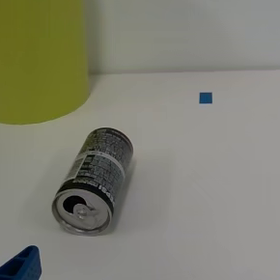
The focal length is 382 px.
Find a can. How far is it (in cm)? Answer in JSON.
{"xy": [96, 181], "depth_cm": 32.4}
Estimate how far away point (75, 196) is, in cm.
32.0
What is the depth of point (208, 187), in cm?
38.9
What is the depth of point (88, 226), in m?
0.337
